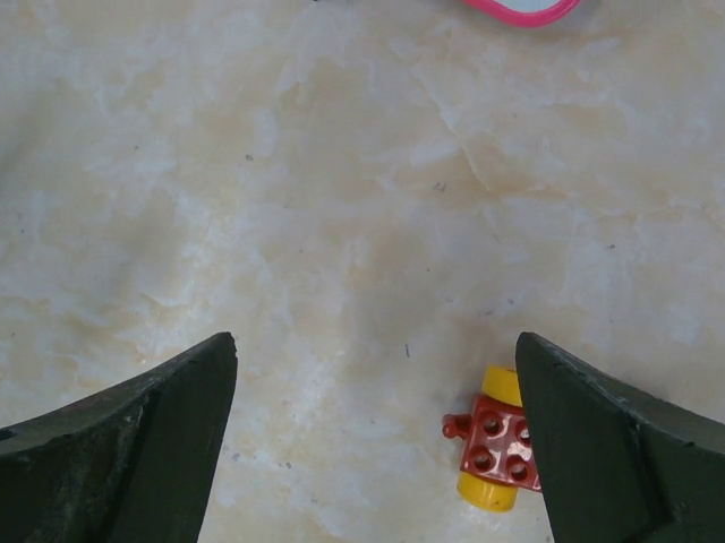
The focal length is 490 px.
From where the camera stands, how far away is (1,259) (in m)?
0.282

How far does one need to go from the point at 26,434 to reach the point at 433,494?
20.6 centimetres

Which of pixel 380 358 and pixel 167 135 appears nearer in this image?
pixel 380 358

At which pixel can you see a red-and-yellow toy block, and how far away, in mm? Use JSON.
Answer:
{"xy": [494, 441], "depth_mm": 209}

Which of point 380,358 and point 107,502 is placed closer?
point 107,502

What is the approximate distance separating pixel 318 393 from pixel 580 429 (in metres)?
0.172

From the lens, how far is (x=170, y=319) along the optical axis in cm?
26.4

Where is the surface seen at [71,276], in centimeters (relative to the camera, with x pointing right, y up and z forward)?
(-15.8, -0.3, 27.5)

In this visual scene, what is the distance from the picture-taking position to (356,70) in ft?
0.827

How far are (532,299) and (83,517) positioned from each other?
0.205 metres

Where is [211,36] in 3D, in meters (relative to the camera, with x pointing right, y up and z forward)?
(-0.080, 0.125, 0.265)

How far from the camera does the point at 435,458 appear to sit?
0.239 m

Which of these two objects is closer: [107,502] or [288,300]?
[107,502]

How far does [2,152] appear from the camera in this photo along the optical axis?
0.284 metres

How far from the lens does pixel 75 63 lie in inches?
10.94

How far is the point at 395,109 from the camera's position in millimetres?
248

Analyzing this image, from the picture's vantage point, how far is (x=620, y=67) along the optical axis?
0.757 ft

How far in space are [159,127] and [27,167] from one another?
8.0 cm
